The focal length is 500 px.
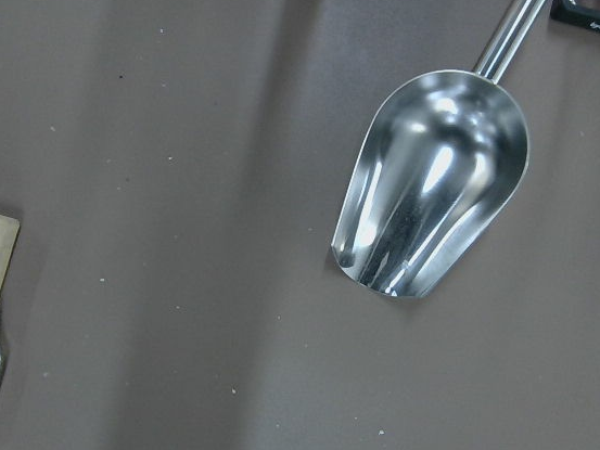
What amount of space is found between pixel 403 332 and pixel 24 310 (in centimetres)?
26.0

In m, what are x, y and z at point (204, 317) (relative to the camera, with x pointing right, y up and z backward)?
(-0.065, -0.063, -0.340)

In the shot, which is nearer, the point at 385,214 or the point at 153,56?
the point at 385,214

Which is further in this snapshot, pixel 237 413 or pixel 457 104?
pixel 237 413

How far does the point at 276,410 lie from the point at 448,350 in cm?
12.3

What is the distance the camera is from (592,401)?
0.334 m

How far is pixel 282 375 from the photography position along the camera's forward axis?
13.27 inches

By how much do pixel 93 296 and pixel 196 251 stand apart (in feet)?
0.254

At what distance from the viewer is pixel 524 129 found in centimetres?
29.9

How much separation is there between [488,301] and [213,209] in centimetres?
19.7

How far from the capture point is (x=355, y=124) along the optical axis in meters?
0.349

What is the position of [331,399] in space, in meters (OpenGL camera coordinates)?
(0.021, -0.118, -0.336)

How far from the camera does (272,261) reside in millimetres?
343

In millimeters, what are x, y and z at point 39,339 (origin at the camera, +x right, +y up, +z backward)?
(-178, -79, -340)

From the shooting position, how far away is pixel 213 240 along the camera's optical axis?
34.4cm

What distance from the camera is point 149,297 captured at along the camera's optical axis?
341 millimetres

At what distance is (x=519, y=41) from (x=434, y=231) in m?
0.132

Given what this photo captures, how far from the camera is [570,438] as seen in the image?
33.2 cm

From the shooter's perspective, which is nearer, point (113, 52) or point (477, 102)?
point (477, 102)

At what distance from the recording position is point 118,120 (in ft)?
1.149

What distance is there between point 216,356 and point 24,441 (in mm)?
143
